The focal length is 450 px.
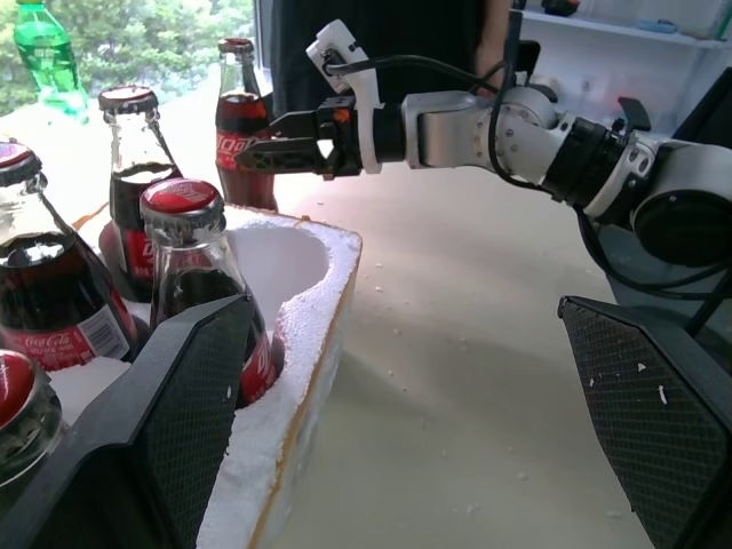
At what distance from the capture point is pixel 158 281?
0.567ft

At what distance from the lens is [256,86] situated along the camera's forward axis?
0.38m

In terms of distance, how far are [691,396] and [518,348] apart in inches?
12.02

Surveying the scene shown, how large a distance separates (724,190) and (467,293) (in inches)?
7.72

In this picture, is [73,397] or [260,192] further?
[260,192]

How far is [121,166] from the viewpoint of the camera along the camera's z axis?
24.1cm

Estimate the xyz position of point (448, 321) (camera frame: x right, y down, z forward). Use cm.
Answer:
(7.2, 3.7, 37.3)

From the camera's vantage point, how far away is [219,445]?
3.15 inches

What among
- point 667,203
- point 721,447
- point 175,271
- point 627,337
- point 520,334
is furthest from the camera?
point 520,334

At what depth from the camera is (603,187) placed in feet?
1.01

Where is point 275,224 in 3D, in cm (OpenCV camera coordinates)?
(-5.4, -3.3, 28.6)

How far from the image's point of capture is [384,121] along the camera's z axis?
13.27 inches

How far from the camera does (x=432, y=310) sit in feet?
1.25

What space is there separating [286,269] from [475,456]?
164 millimetres

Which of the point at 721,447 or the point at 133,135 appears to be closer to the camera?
the point at 721,447

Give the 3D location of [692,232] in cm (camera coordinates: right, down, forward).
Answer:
(21.2, -2.8, 28.5)

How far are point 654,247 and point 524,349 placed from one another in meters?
0.12

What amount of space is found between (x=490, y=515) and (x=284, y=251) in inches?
7.66

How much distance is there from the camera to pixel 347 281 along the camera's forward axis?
25.0cm

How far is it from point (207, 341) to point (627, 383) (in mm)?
72

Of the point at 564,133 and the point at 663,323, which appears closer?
the point at 663,323

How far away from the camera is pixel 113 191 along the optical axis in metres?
0.25

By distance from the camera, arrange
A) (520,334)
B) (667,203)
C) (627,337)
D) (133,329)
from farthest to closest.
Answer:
(520,334)
(667,203)
(133,329)
(627,337)
